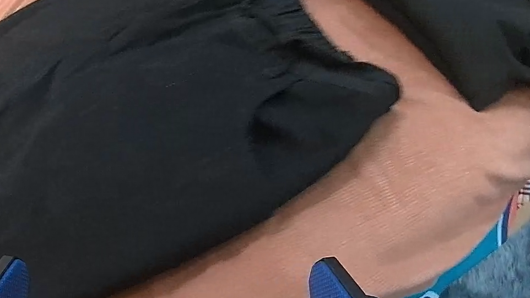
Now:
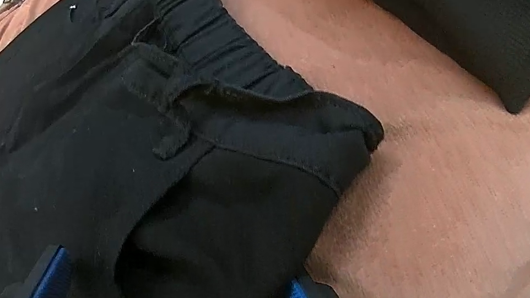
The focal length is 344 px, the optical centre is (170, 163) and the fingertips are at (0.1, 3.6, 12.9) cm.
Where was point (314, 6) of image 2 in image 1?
[364, 23]
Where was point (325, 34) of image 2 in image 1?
[369, 40]
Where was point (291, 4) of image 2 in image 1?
[348, 17]
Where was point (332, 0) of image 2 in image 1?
[376, 23]
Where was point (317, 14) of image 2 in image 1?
[365, 28]
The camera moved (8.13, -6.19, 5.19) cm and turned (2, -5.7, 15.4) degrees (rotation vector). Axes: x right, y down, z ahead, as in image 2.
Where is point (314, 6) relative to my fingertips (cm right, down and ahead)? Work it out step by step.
Match in image 1: (364, 23)
Lens distortion: too large to triangulate
Depth by eye ~ 14.5 cm
Right of the camera ~ 7.1 cm
Down from the camera ~ -7.7 cm
Offset = (right, down, depth) - fingertips = (7.1, -7.7, 14.5) - (0.1, 3.6, 12.9) = (7.0, -11.3, 1.6) cm
Between the fingers? no
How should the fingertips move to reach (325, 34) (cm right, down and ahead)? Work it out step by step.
Match in image 1: (369, 40)
Lens distortion: too large to triangulate
Depth by eye ~ 13.6 cm
Right of the camera ~ 7.0 cm
Down from the camera ~ -5.8 cm
Offset = (right, down, depth) - fingertips = (7.0, -5.8, 13.6) - (0.1, 3.6, 12.9) = (6.9, -9.4, 0.7) cm
Between the fingers? no
